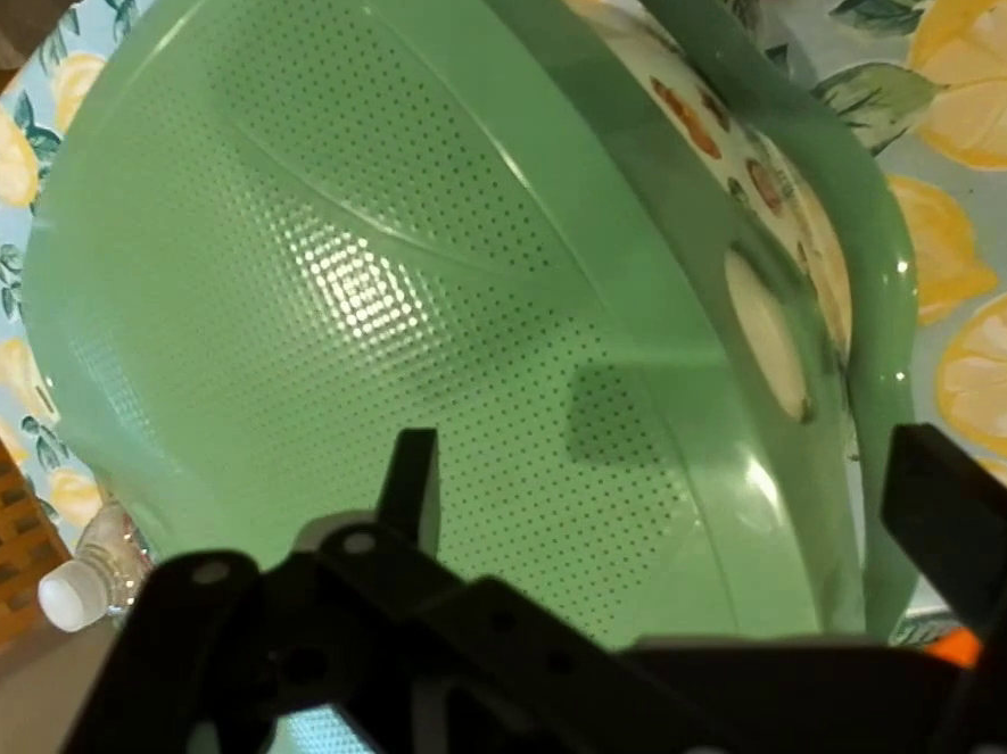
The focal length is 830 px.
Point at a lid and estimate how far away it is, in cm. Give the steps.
Position in the image: (73, 587)
Edges: (42, 611), (104, 579)
Apparent size = sqrt((104 - 42)^2 + (611 - 579)^2) = 70 px
True size: about 2.8 cm
Distance = focal length * true size / apparent size = 830 * 2.8 / 70 = 33.2 cm
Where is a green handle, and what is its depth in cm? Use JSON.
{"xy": [770, 104], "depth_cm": 27.8}
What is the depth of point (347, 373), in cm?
20.2
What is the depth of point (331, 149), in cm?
18.7
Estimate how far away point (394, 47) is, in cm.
17.7
